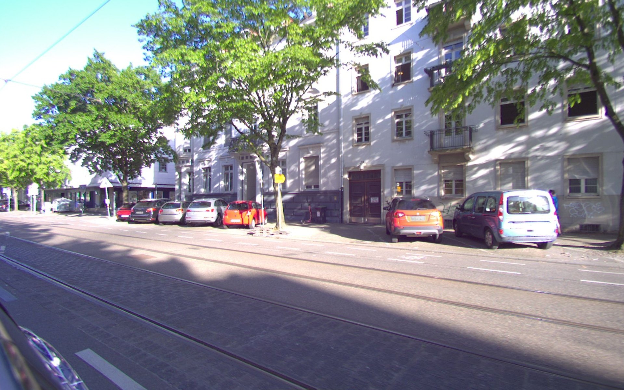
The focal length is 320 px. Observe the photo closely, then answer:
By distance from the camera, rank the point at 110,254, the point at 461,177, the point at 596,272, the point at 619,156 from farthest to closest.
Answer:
the point at 461,177 > the point at 619,156 > the point at 110,254 > the point at 596,272

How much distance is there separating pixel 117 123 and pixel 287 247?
16.3 meters

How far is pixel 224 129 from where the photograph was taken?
20.5 metres

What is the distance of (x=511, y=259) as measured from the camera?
348 inches

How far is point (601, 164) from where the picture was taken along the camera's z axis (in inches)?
503

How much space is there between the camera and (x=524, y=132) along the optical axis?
14.2 m

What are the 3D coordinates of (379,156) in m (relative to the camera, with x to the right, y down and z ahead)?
(4.09, -2.06, 18.41)

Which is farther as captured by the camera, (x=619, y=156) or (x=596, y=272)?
(x=619, y=156)

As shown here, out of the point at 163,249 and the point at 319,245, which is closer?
the point at 163,249

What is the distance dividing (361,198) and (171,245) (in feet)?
37.1

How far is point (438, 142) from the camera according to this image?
1638 cm

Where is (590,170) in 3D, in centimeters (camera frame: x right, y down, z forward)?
(1135, -90, 1301)

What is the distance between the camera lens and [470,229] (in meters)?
11.4

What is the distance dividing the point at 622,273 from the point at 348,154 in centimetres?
1390

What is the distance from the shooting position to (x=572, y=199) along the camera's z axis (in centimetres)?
1316

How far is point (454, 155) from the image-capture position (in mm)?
15954

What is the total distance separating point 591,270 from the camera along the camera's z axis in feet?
24.4

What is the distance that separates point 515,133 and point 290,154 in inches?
518

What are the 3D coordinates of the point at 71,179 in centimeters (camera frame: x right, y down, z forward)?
(-2901, -171, 3995)

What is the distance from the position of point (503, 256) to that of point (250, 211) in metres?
12.0

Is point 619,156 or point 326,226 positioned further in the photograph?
point 326,226

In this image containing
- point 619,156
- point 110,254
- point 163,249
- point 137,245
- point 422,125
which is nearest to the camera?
point 110,254

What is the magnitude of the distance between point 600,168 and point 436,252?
27.9 ft
